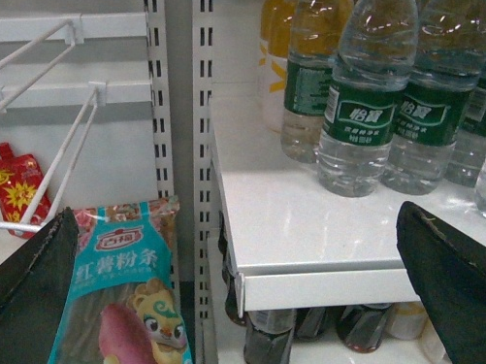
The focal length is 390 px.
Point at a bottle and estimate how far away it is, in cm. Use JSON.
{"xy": [457, 15], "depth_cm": 31.9}
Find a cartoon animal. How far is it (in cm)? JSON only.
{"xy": [150, 301], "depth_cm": 51.5}
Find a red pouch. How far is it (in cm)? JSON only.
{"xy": [15, 177], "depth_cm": 63.6}
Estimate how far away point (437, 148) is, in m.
0.363
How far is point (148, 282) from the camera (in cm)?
53.5
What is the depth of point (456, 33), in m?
0.321
